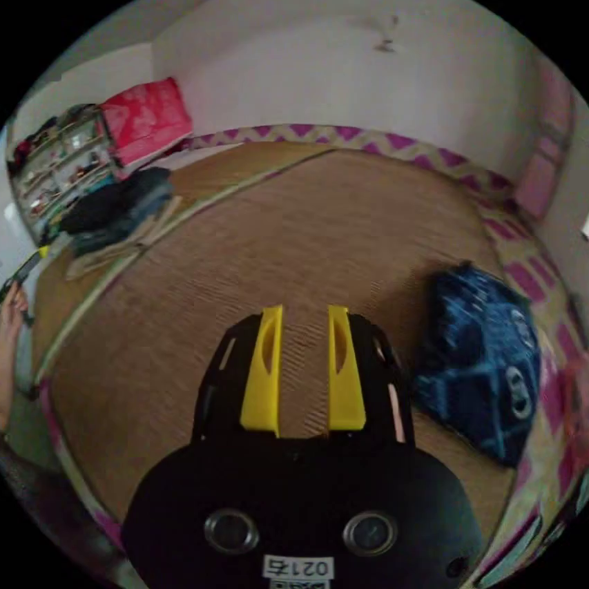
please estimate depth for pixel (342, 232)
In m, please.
About 0.529 metres from the camera.

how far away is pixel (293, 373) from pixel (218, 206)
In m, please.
About 0.670 metres.

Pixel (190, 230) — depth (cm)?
57.6 centimetres, roughly.

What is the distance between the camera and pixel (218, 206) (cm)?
Pixel (218, 206) sits about 68.0 centimetres away.

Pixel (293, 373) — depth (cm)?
28.0 centimetres from the camera.

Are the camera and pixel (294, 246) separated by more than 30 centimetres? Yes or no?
yes

